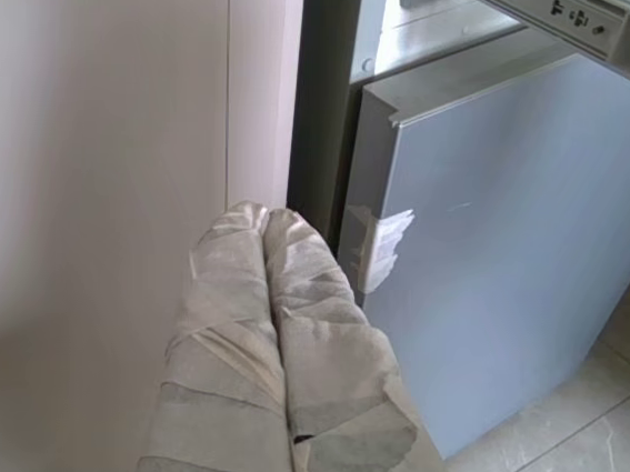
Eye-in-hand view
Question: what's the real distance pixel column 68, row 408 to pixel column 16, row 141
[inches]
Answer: 11 in

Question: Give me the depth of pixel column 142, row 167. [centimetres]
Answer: 52 cm

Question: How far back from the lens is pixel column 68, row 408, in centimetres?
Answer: 62 cm

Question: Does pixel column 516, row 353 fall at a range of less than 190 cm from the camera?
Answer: yes

